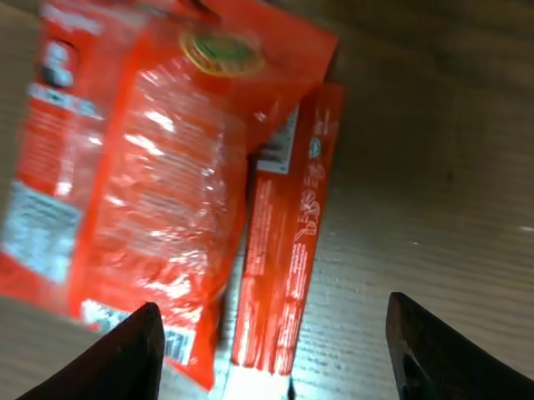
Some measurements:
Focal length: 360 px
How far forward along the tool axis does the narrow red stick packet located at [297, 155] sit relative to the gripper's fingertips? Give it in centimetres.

7 centimetres in the pointing direction.

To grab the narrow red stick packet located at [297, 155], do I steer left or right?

Right, as far as I can tell.

